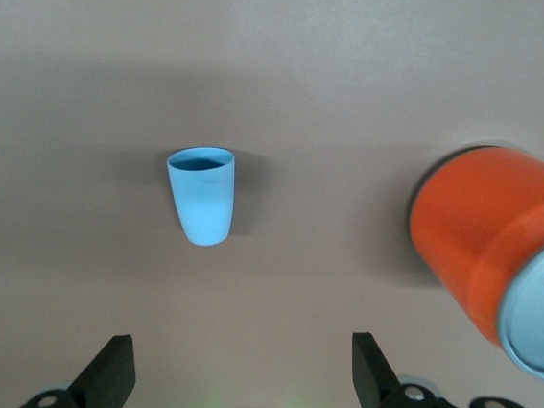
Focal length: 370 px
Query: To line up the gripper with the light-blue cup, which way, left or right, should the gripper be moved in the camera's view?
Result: Left
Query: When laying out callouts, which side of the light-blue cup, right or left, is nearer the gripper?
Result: Right
